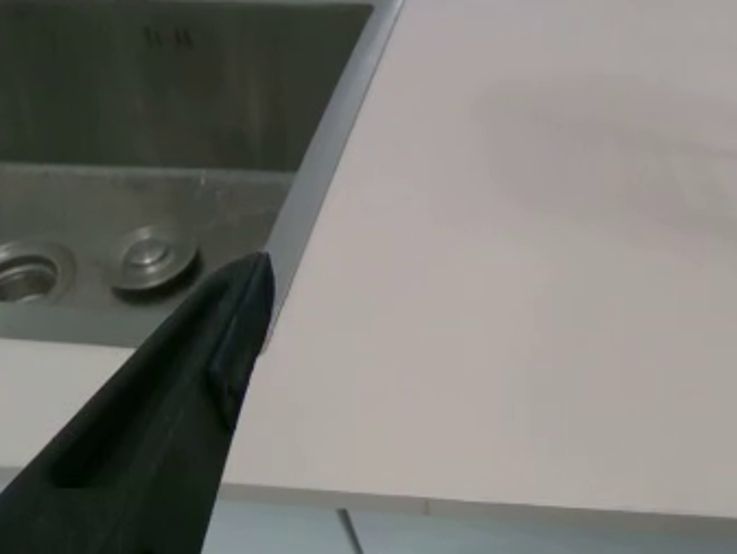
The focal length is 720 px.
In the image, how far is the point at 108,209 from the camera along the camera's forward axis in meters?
0.72

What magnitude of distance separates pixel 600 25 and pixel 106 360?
42.7 centimetres

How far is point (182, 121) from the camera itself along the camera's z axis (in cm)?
70.6

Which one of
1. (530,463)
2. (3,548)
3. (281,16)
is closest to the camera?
(3,548)

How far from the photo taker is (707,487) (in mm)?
277

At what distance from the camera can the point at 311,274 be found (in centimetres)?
39.3

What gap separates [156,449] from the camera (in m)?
0.09

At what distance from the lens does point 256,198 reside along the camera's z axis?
2.298 ft

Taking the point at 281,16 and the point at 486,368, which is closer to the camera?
the point at 486,368

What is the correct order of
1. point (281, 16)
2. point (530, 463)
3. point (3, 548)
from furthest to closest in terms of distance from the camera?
point (281, 16) > point (530, 463) > point (3, 548)

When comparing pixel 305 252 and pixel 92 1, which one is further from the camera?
pixel 92 1

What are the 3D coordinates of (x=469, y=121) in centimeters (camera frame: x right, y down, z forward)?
(6.8, -10.3, 47.5)

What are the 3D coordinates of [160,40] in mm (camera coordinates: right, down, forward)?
(-173, -201, 663)

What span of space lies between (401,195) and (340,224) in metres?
0.04

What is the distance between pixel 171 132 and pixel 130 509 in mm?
671

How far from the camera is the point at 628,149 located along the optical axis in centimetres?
43.5

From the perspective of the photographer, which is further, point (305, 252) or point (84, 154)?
point (84, 154)

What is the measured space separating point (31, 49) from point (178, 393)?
0.69m

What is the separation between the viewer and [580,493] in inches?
11.16

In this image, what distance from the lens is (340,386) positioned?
340 mm

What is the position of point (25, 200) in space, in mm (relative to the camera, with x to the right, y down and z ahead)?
(-317, -70, 743)

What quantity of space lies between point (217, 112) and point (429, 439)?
46.7 centimetres

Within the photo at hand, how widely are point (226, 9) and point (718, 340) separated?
0.49 metres
